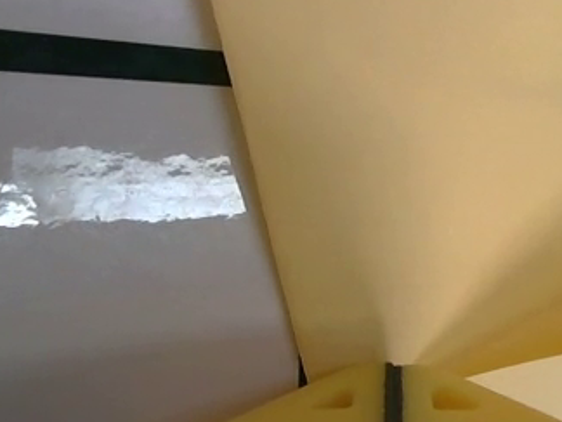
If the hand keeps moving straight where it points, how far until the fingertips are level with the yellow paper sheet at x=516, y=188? roughly 1.0 inches
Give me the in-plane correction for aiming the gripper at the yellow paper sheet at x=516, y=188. 0.8 inches right, 0.7 inches up
